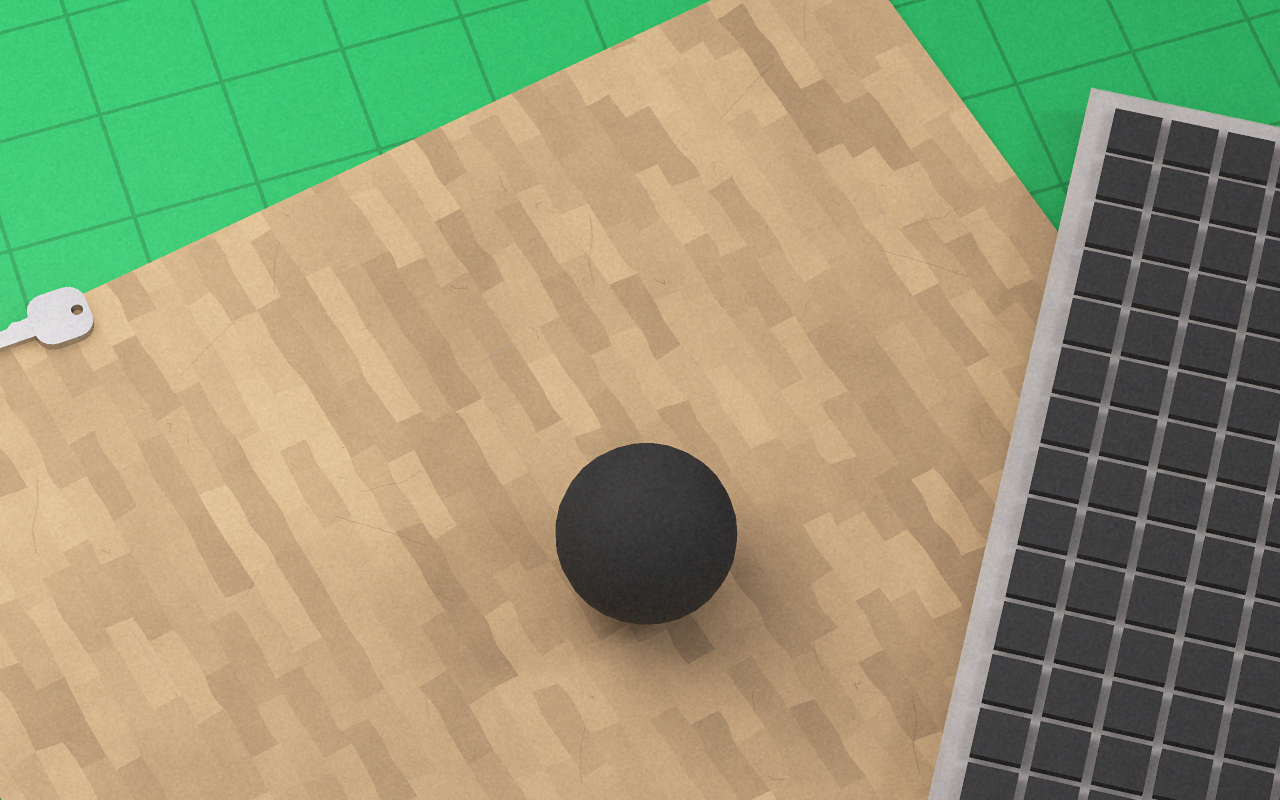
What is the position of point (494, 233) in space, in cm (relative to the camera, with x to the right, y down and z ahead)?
(-4.8, -5.5, 148.1)

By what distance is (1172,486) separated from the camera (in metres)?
1.419

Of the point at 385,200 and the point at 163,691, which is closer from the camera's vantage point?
the point at 163,691

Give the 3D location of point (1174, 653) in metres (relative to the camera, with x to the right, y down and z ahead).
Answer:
(0.166, 0.079, 1.393)

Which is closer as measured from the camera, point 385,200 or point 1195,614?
point 1195,614

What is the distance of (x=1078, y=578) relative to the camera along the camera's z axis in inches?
55.19

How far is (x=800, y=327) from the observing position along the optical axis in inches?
57.69

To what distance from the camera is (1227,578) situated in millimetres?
1403

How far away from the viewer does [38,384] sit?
1.449 metres

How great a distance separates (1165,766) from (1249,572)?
74 millimetres

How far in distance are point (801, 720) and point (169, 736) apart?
0.644 ft

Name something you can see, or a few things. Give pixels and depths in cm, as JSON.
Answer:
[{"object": "key", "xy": [51, 321], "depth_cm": 145.7}]

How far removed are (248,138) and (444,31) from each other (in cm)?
7.8

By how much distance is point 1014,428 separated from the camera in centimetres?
143.4

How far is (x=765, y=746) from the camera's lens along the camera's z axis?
1.390 m

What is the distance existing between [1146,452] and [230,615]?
0.295m

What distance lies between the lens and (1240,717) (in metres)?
1.379
